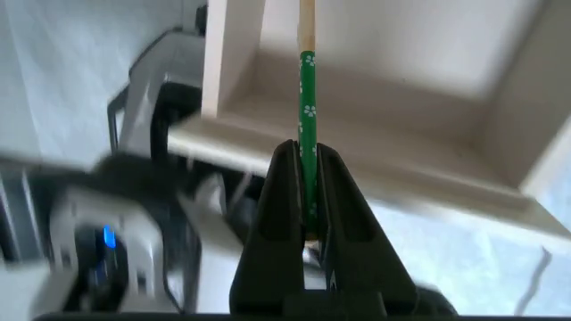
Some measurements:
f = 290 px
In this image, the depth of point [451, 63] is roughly 36.5 centimetres.
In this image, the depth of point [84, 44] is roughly 84.8 centimetres.
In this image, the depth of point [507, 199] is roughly 28.7 centimetres.
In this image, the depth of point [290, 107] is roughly 40.0 centimetres.
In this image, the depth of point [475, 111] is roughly 38.6 centimetres.
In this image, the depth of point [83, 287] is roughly 35.6 centimetres.
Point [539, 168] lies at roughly 27.5 centimetres from the camera.
